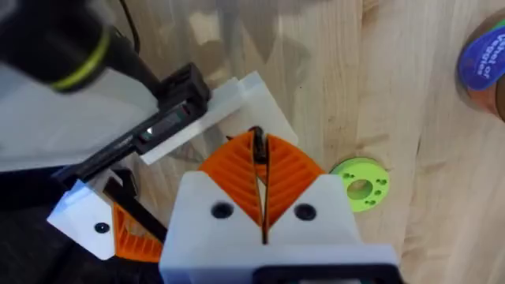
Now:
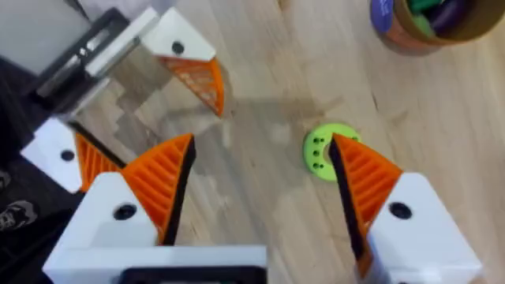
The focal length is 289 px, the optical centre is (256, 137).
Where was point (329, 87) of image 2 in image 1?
[379, 122]
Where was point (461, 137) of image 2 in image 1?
[481, 195]
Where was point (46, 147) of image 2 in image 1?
[78, 219]
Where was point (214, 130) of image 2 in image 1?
hidden
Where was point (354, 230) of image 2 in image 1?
on the gripper
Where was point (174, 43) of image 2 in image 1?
[251, 129]
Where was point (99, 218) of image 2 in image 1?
on the gripper
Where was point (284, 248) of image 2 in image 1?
hidden
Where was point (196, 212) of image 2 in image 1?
hidden
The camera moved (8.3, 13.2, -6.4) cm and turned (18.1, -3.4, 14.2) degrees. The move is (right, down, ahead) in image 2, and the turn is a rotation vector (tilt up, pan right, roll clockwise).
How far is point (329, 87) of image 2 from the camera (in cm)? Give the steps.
Match in image 1: (379, 122)
Lens distortion: small
Without the rotation = (379, 122) rotated by (-18.1, 3.4, -14.2) degrees = (406, 181)
Disparity in y = 181 - 87 = 94 px
Pixels from centre = 181 - 137 = 44 px
Depth = (focal length * move down - pixels from centre * move ahead) / disparity = (289 * 13.2 - 44 * (-6.4)) / 94 = (3814.8 - (-281.6)) / 94 = 4096.4 / 94 = 43.6 cm
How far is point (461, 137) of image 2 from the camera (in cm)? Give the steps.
Match in image 1: (481, 195)
Lens distortion: small
Without the rotation = (481, 195) rotated by (-18.1, 3.4, -14.2) degrees = (553, 233)
Disparity in y = 233 - 137 = 96 px
Pixels from centre = 233 - 137 = 96 px
Depth = (focal length * move down - pixels from centre * move ahead) / disparity = (289 * 13.2 - 96 * (-6.4)) / 96 = (3814.8 - (-614.4)) / 96 = 4429.2 / 96 = 46.1 cm
